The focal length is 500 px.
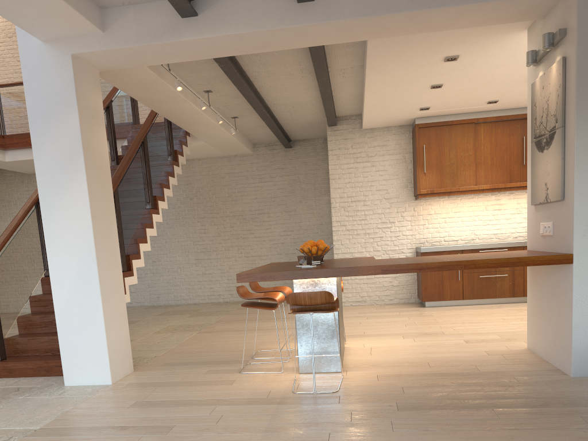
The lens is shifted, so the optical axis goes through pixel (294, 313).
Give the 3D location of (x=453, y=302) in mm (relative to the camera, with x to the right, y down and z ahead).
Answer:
(2425, -166, 7618)

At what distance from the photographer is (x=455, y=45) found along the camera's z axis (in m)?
4.59

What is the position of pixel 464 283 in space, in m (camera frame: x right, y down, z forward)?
(2.55, -0.46, 7.49)

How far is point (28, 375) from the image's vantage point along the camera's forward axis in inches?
192

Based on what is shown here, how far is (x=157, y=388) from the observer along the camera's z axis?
4190mm

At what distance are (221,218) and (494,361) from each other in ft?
22.5

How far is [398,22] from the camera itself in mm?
3826

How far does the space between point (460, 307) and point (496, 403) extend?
4.36 meters

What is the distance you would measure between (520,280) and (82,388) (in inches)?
240

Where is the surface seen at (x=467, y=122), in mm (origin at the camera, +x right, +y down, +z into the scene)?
(2516, -2788, 7276)

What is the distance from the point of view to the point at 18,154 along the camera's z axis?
8.81 m

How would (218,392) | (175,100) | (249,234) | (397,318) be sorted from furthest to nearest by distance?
(249,234)
(397,318)
(175,100)
(218,392)

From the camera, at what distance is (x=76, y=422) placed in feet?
11.4

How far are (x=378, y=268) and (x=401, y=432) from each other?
1.36 meters

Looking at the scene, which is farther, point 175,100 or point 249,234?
point 249,234

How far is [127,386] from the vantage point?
4.30 meters

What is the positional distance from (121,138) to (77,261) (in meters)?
4.36

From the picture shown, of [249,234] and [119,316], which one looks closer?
[119,316]

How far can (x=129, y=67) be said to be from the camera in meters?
4.39

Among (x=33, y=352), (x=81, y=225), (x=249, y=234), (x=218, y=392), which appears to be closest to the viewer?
(x=218, y=392)

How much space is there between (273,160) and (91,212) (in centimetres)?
600

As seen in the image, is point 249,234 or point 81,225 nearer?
point 81,225

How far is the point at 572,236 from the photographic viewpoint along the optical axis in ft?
11.8
